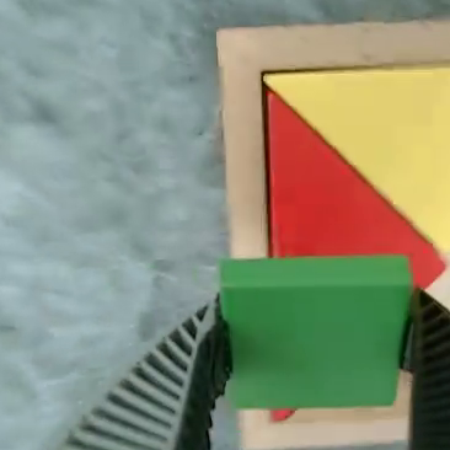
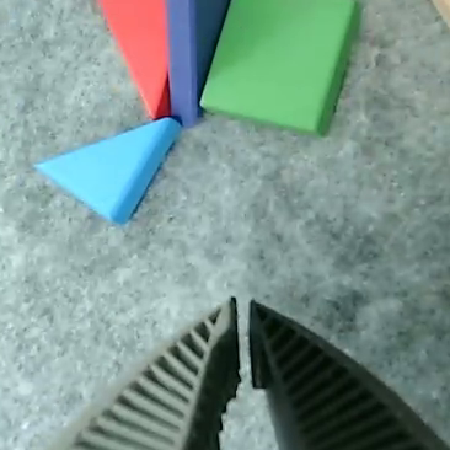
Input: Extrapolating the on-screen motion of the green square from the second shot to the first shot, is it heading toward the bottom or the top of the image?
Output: the bottom
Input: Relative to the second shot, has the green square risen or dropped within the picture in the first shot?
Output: dropped
